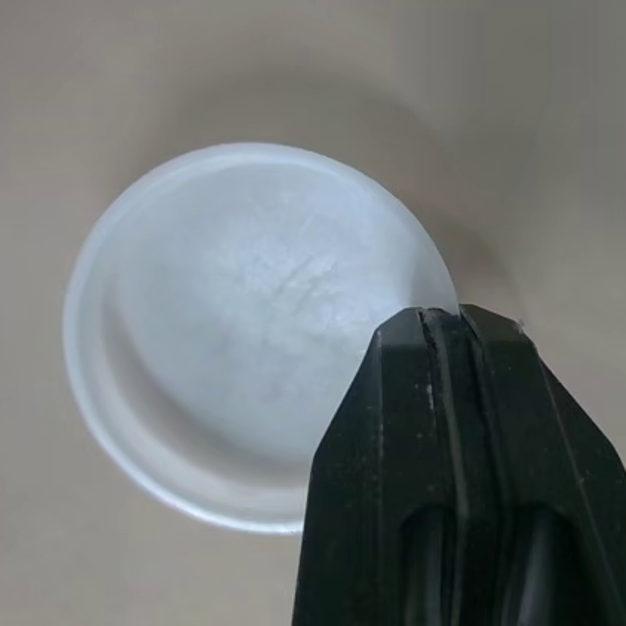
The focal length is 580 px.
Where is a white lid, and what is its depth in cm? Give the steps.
Location: (235, 315)
Opposite edges: (128, 474), (348, 166)
Size in the image = √((348 - 128)² + (474 - 166)²) = 379 px
Real size ≈ 6.6 cm
Distance = focal length × real size / size in the image = 580 × 6.6 / 379 = 10.1 cm
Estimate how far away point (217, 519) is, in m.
0.10
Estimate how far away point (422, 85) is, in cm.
10.2
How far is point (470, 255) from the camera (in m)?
0.11
